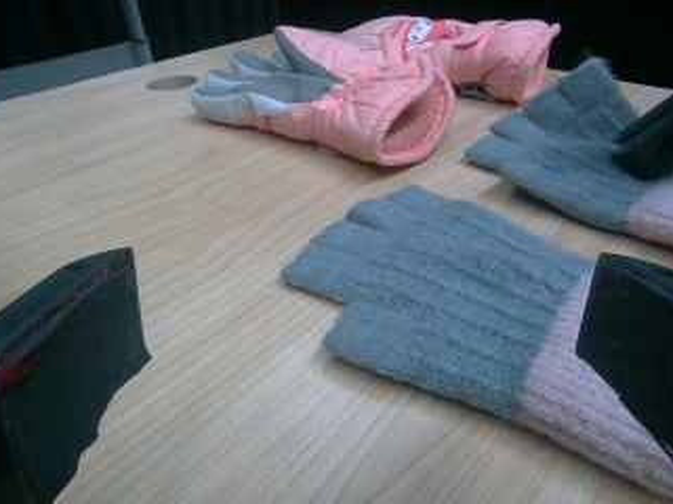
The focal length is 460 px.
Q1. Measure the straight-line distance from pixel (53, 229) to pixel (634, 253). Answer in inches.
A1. Straight line: 11.3 inches.

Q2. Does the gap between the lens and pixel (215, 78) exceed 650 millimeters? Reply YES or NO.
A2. NO

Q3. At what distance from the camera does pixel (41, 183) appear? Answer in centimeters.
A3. The depth is 27.9 centimeters.

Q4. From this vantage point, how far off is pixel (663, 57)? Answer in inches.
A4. 18.8 inches from the camera.

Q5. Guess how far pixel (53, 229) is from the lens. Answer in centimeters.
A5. Pixel (53, 229) sits about 23.6 centimeters away.

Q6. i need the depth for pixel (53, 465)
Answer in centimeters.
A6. Depth: 6.5 centimeters.

